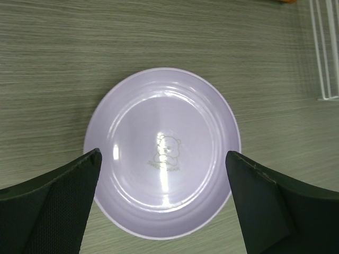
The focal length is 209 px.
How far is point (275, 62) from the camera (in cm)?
35.5
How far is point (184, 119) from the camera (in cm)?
27.3
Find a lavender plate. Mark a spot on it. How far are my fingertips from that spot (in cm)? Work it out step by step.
Where the fingertips would meet: pixel (165, 153), depth ≈ 14.9 cm
Lavender plate: pixel (163, 116), depth ≈ 26.6 cm
Forward = object depth - fingertip depth = 26.6 - 14.9 = 11.7 cm
Right of the fingertips ≈ -0.4 cm
Down from the fingertips ≈ -3.3 cm
Total distance = √(forward² + right² + down²) = √(11.7² + (-0.4)² + (-3.3)²) = 12.2 cm
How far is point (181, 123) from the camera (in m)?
0.273
